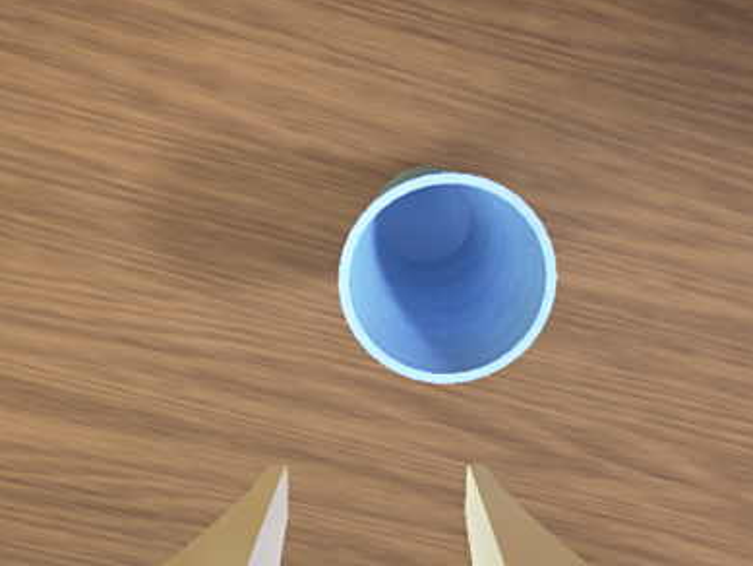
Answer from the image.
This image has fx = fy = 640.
Give me the side offset to the cup @ (x=446, y=276), measured from the fingertips. No need to be exact.
3 cm to the right
After a 30 cm push forward along its pointing axis, is the end effector still shy of the cup @ (x=446, y=276)? Yes or no?
No
To reach the point at (x=744, y=192), how far do I go left or right, up or down, forward or back? No need to be exact.
18 cm to the right; 2 cm up; 20 cm forward
